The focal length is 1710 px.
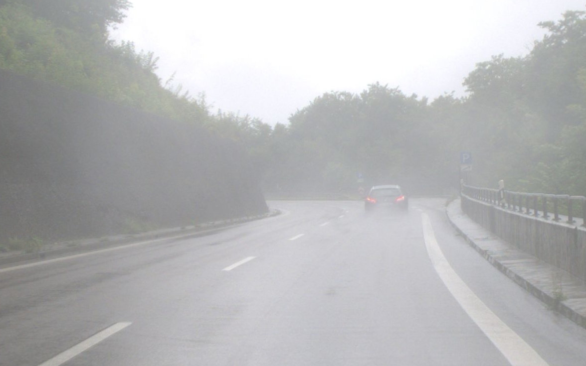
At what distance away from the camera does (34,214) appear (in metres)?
40.5

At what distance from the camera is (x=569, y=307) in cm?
1961

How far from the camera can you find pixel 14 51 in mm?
62661

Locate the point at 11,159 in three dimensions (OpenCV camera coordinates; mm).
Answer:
(-6535, -555, 39774)

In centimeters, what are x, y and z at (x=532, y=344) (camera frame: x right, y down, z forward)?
(224, 150, 1592)

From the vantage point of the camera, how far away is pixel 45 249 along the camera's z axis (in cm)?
3748

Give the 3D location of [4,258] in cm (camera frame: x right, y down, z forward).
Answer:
(-568, 148, 3371)

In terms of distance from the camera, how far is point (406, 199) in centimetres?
6864

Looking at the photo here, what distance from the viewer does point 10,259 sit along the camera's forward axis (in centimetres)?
3319

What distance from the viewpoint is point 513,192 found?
40.3m

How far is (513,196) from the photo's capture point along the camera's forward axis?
40.3m

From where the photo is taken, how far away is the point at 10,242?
36677 mm
